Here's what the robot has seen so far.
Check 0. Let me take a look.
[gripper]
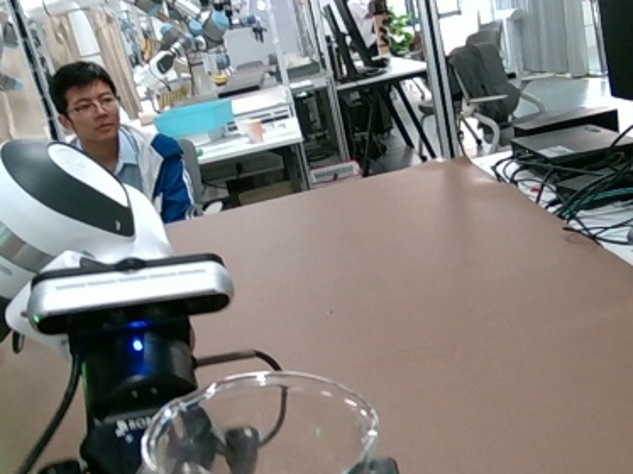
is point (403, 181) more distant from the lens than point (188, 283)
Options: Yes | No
Yes
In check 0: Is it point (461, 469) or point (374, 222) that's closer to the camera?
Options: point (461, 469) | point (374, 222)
point (461, 469)
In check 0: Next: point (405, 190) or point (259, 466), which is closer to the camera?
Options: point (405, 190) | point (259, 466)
point (259, 466)
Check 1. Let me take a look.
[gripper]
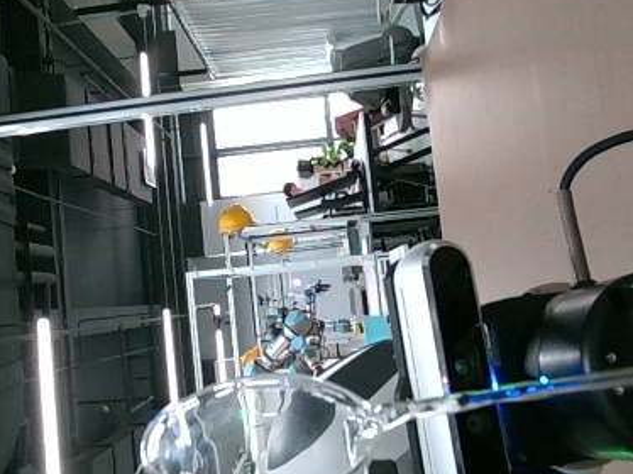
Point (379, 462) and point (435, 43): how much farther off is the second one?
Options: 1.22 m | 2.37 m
1.22 m
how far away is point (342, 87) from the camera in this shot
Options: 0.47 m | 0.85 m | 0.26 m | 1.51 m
1.51 m
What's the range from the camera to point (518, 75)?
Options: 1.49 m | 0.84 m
0.84 m
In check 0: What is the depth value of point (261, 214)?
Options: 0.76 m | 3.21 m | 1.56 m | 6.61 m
1.56 m
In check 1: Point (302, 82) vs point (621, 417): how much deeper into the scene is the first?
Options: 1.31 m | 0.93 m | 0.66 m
1.31 m
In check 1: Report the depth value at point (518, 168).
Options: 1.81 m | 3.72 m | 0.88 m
0.88 m
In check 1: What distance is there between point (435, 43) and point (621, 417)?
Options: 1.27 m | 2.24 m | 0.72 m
1.27 m
